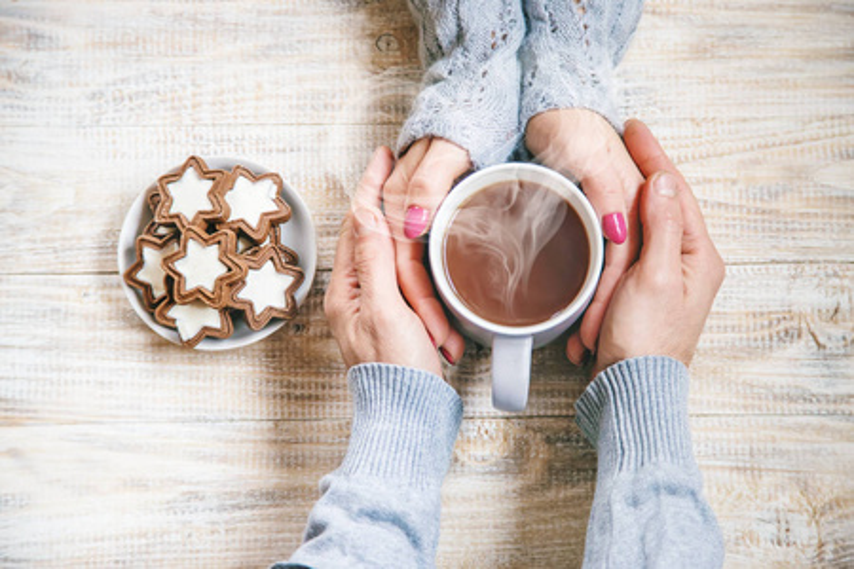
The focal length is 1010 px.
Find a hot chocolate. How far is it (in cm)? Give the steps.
Pixel: (517, 253)
Edge pixels: (446, 236), (585, 272)
Apparent span = sqrt((585 - 446)^2 + (272 - 236)^2) = 144 px
Real span: about 7.4 cm
Distance = focal length * real span / apparent span = 1010 * 7.4 / 144 = 51.9 cm
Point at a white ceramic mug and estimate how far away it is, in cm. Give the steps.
Pixel: (501, 334)
Edge pixels: (509, 410), (519, 164)
Apparent span = sqrt((519 - 509)^2 + (410 - 164)^2) = 246 px
Real span: about 12.1 cm
Distance = focal length * real span / apparent span = 1010 * 12.1 / 246 = 49.7 cm
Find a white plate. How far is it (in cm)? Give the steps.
Pixel: (289, 238)
Edge pixels: (120, 275), (315, 243)
Apparent span = sqrt((315 - 120)^2 + (275 - 243)^2) = 198 px
Real span: about 11.2 cm
Distance = focal length * real span / apparent span = 1010 * 11.2 / 198 = 57.1 cm
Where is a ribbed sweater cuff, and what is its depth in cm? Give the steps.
Pixel: (401, 425)
Edge pixels: (386, 365), (420, 486)
Apparent span = sqrt((420 - 386)^2 + (486 - 365)^2) = 126 px
Real span: about 6.6 cm
Distance = focal length * real span / apparent span = 1010 * 6.6 / 126 = 52.9 cm
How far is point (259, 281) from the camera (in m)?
0.551
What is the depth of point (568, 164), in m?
0.538
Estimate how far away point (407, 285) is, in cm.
54.4
